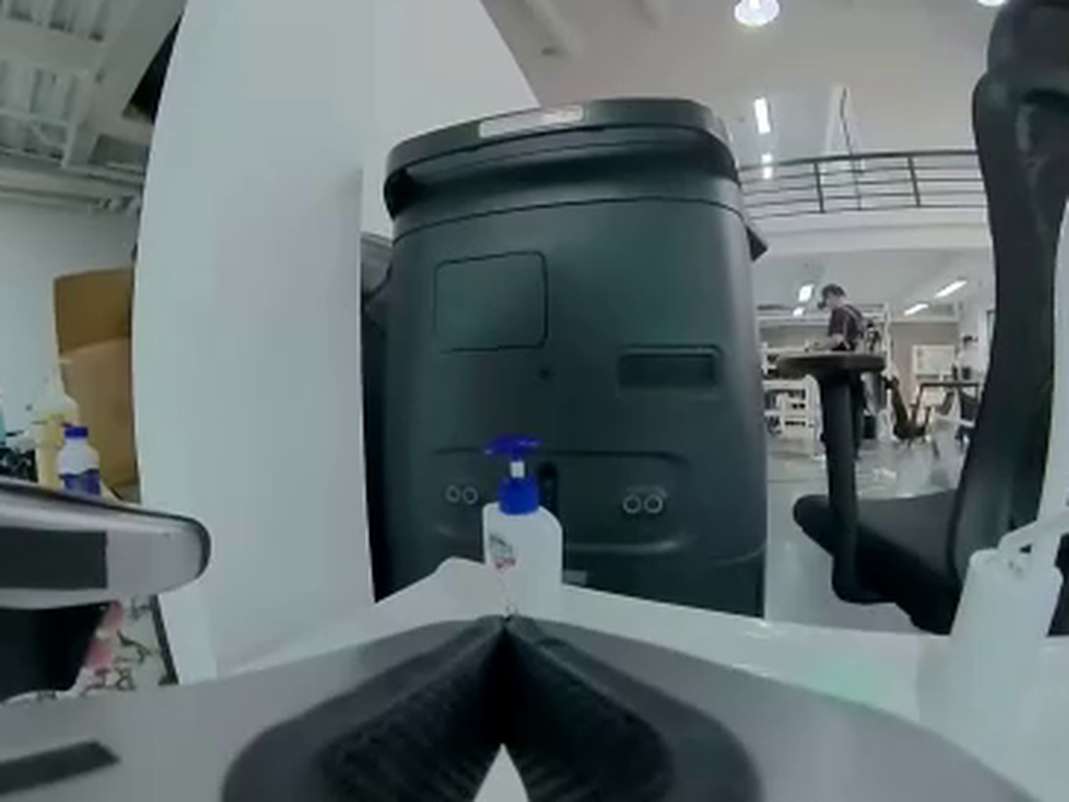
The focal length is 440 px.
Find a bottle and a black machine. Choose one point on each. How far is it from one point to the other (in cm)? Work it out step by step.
Bottle: at (519, 531), depth ~ 30.2 cm
Black machine: at (566, 291), depth ~ 53.6 cm
Difference in the image plane ~ 23.7 cm
Depth difference = 53.6 - 30.2 = 23.4 cm
Total distance = sqrt(difference in the image plane**2 + depth difference**2) = sqrt(23.7**2 + 23.4**2) = 33.3 cm
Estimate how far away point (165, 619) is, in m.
0.472
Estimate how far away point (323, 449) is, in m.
0.544
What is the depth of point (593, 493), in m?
0.533
